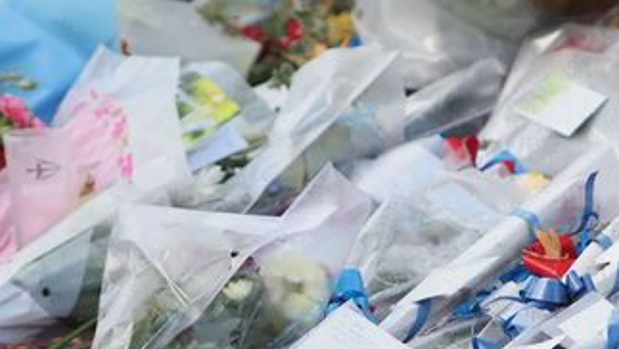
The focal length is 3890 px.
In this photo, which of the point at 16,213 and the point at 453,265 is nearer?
the point at 453,265

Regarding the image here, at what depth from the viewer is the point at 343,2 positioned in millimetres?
10667

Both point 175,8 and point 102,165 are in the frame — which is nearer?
point 102,165

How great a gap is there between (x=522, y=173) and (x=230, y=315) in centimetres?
153

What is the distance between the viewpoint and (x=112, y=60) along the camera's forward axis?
890 centimetres

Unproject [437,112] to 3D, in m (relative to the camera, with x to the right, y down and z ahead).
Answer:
(0.29, -0.14, 8.80)

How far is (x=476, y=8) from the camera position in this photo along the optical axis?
8.88m

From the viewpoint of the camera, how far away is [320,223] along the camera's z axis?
714 cm

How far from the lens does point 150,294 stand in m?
6.66

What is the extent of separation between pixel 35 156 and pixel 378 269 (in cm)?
131

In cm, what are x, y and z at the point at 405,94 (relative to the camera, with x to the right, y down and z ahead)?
(22, -18, 880)

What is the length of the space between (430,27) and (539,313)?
232cm

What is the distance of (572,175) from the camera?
746 cm

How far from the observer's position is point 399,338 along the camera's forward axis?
22.8ft

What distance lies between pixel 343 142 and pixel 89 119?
0.60 metres

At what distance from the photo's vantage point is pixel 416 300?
274 inches

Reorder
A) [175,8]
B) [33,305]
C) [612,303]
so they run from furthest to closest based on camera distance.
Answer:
[175,8], [33,305], [612,303]

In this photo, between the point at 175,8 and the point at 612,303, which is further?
the point at 175,8

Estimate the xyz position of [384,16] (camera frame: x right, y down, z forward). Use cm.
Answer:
(17, -37, 905)

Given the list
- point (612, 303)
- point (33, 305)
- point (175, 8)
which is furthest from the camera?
point (175, 8)

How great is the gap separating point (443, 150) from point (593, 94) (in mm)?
421

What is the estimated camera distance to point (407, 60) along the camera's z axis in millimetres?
8962

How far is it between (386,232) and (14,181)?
50.9 inches
